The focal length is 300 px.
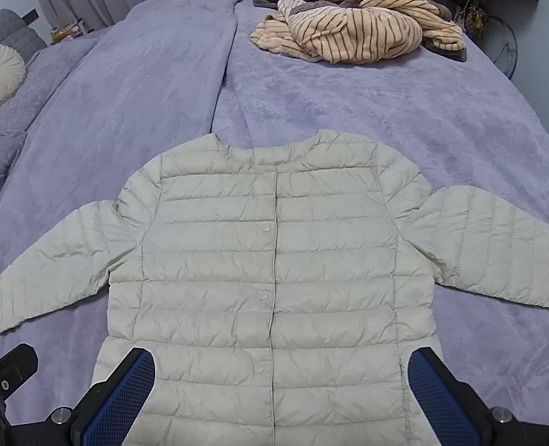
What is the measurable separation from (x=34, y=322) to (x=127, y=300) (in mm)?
215

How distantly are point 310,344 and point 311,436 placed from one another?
9.8 centimetres

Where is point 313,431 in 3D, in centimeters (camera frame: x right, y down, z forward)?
(3.8, 20.3, 24.1)

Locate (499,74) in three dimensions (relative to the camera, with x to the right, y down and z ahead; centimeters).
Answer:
(60.2, -43.7, 57.1)

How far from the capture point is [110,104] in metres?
0.59

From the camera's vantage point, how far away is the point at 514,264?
30.6cm

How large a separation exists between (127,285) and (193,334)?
118 millimetres

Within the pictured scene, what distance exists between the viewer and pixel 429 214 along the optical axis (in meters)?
0.36

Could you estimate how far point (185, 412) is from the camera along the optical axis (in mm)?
256

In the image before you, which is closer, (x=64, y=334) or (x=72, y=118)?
(x=64, y=334)

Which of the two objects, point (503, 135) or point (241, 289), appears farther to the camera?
point (503, 135)

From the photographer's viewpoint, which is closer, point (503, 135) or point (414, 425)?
point (414, 425)

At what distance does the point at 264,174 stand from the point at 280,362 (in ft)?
0.85

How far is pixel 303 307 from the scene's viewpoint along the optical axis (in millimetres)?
317

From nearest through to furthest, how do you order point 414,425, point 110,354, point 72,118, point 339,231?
point 414,425
point 110,354
point 339,231
point 72,118

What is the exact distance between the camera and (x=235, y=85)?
569 millimetres

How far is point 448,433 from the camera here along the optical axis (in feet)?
0.21

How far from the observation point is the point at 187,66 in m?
0.62

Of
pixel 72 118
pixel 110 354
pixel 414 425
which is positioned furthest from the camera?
pixel 72 118

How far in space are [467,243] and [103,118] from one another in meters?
0.73

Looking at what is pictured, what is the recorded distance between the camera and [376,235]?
35.9 centimetres

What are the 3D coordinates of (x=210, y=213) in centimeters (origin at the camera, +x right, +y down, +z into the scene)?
(-8.6, -1.3, 39.8)

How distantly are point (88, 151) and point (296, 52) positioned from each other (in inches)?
19.84
